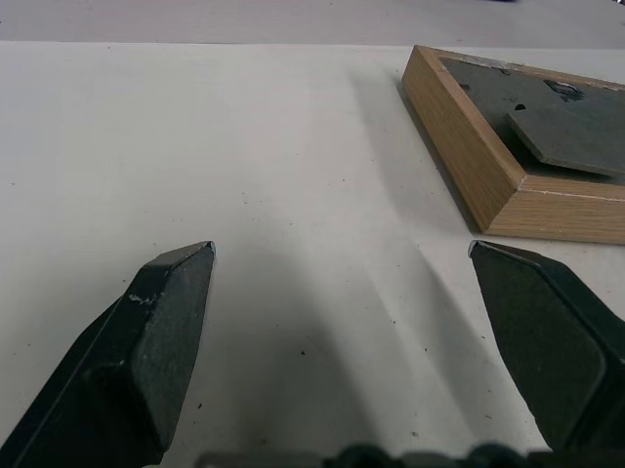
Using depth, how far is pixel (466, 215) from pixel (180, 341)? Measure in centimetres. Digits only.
12.1
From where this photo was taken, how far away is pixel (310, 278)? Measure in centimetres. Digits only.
11.9
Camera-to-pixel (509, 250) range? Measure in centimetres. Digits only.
9.0
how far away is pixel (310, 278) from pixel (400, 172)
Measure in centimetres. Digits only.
7.3
